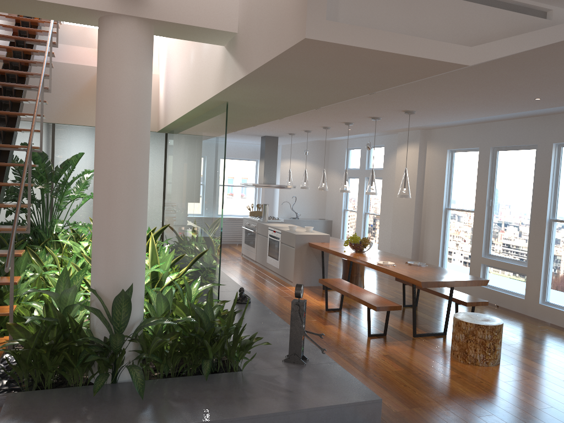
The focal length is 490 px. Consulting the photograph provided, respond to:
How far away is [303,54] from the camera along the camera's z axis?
2337 mm

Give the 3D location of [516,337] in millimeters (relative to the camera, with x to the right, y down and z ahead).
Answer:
(2704, 1452, 5636)

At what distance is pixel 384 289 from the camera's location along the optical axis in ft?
25.8

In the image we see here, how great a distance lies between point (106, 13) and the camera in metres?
2.85

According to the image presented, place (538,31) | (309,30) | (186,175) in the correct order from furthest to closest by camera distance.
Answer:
(186,175), (538,31), (309,30)

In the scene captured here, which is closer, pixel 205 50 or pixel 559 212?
pixel 205 50

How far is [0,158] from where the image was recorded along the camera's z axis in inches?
174

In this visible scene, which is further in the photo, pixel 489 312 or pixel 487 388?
pixel 489 312

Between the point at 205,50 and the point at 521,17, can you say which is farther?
the point at 205,50

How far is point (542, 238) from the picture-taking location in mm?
6481

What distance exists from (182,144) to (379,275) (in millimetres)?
4786

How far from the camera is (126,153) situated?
2932 mm

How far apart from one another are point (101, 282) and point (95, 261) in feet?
0.45

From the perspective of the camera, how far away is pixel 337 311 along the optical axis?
6355 mm

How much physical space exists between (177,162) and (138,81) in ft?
10.9

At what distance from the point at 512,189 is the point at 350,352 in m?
3.89

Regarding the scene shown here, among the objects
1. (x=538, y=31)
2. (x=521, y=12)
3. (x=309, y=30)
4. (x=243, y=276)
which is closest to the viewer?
(x=309, y=30)

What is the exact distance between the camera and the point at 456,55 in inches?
92.6

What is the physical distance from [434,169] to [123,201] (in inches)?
266

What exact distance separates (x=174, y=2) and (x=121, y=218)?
1340 millimetres

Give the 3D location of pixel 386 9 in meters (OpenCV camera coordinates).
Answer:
(0.50, -0.97, 2.35)

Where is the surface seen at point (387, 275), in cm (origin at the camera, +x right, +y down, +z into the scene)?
(196, 119, 909)

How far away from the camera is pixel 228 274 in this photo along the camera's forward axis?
8397 millimetres
